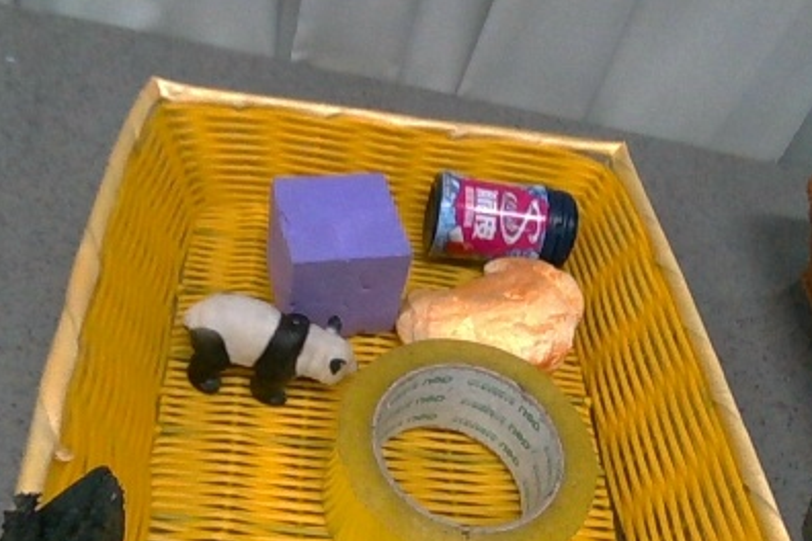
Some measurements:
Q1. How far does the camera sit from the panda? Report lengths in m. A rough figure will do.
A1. 0.36

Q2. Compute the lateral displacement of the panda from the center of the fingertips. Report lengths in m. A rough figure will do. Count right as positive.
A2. -0.07

